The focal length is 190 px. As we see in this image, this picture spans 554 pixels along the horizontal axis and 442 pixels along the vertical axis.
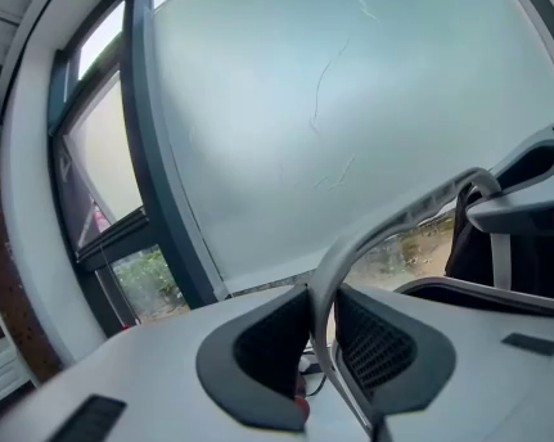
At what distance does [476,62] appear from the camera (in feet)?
0.90

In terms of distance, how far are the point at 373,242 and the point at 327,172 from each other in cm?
43.6

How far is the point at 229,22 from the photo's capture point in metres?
0.46

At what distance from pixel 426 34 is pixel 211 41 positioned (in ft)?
2.31

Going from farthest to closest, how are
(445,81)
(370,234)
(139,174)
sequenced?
(139,174) > (445,81) > (370,234)

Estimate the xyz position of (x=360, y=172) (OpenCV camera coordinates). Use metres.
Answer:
(0.220, -0.126, 0.470)

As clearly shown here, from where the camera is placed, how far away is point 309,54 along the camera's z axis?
426 millimetres

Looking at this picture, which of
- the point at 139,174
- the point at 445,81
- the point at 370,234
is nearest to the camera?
the point at 370,234

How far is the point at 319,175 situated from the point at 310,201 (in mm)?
76

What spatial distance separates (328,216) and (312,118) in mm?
274

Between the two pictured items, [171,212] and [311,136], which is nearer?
[311,136]

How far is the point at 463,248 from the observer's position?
0.27 metres

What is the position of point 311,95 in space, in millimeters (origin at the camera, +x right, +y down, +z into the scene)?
(85, -341, 455)

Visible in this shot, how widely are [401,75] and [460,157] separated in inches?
11.67

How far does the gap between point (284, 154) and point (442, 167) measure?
17.83 inches

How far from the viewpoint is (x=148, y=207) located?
55.9 centimetres

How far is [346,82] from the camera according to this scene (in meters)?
0.42

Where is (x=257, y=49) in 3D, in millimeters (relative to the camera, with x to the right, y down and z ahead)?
(-83, -512, 460)

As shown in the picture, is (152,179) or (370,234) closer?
(370,234)

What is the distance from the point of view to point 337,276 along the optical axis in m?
0.09

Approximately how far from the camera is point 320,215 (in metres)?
0.53

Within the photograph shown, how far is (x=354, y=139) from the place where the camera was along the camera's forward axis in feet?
1.49

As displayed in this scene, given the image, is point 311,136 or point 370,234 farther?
point 311,136
